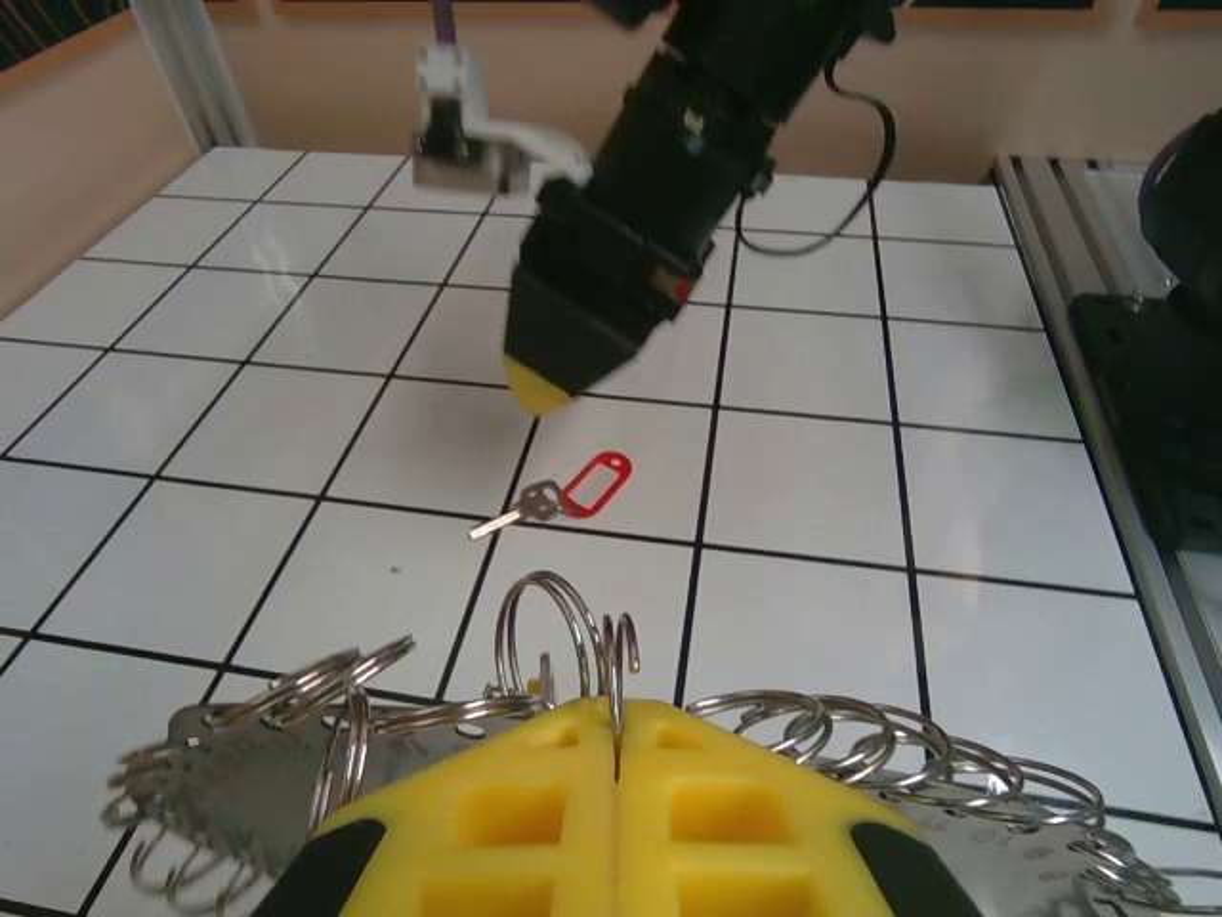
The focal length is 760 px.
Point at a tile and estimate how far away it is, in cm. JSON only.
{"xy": [1003, 507], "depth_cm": 37.8}
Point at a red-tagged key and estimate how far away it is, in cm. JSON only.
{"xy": [608, 463], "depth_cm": 40.9}
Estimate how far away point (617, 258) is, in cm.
27.6
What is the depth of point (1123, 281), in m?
0.51
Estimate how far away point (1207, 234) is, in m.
0.33
